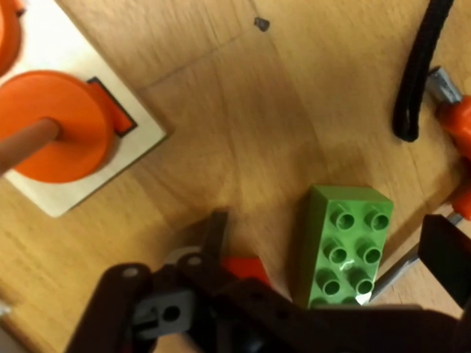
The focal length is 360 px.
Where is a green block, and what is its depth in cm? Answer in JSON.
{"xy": [349, 210], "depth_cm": 14.8}
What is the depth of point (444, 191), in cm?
18.0
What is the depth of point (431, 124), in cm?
16.7
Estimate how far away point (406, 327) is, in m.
0.09
